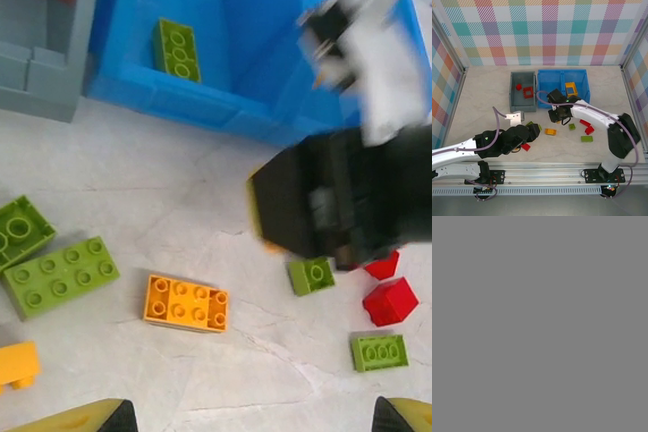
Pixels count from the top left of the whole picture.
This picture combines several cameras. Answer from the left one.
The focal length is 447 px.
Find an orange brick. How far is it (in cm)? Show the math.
Position in the image: (186, 302)
Edge pixels: (183, 328), (191, 282)
Size in the image = sqrt((191 - 183)^2 + (328 - 282)^2) = 47 px
Physical size: about 3.4 cm
Distance = focal length * physical size / size in the image = 447 * 3.4 / 47 = 32.3 cm
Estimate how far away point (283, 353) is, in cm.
37.5
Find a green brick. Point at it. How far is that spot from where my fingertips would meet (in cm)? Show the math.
Where the fingertips would meet: pixel (255, 423), depth: about 9.3 cm
Green brick: pixel (176, 47), depth: about 37.8 cm
Ahead = object depth - fingertip depth = 37.8 - 9.3 = 28.5 cm
Right of the fingertips: about -6.4 cm
Down from the fingertips: about -21.1 cm
Total distance = sqrt(ahead^2 + right^2 + down^2) = sqrt(28.5^2 + (-6.4)^2 + (-21.1)^2) = 36.0 cm
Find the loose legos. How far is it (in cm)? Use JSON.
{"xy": [9, 259], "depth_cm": 26.6}
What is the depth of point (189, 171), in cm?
37.9
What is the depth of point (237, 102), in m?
0.353
